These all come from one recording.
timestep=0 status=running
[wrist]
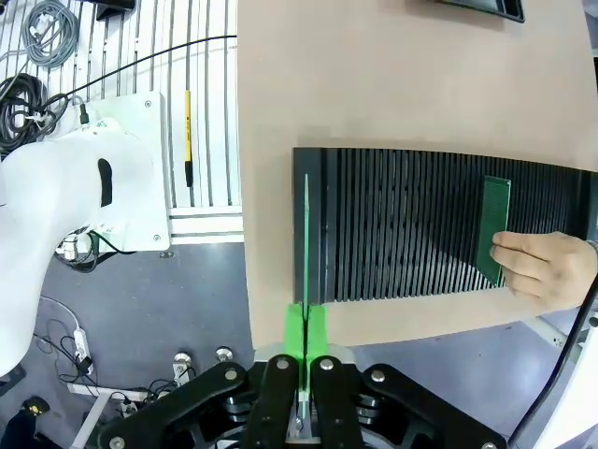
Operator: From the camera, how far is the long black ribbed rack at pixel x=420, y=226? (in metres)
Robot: 0.38
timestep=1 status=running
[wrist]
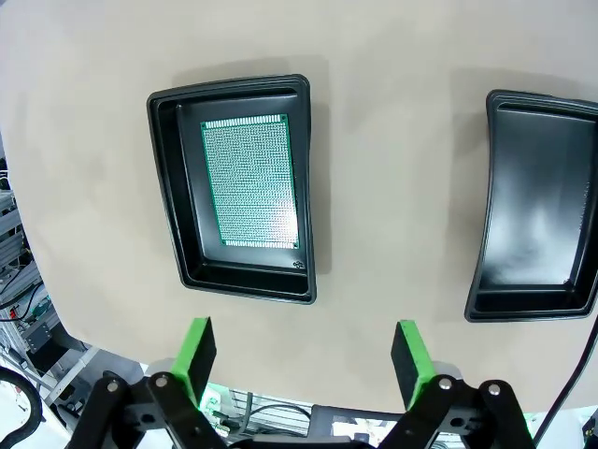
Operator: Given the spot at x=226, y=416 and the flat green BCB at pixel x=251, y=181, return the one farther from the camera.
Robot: spot at x=226, y=416
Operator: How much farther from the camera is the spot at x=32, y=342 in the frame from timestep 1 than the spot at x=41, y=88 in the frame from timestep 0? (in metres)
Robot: 0.72
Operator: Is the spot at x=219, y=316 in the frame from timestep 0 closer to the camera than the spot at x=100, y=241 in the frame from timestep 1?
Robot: No
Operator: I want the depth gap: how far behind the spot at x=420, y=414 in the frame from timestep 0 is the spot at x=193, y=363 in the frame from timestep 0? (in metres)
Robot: 1.34
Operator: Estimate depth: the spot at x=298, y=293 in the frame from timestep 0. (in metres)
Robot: 0.38
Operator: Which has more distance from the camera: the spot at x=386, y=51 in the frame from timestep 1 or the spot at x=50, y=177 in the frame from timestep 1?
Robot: spot at x=50, y=177 in the frame from timestep 1
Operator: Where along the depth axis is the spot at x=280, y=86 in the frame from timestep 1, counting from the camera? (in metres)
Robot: 0.22
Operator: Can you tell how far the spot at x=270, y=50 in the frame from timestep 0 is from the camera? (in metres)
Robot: 0.34
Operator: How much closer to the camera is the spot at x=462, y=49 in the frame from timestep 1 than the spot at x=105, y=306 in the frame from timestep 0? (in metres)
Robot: 1.12
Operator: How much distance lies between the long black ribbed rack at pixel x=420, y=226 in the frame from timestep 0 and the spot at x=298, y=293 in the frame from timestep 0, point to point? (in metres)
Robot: 0.16
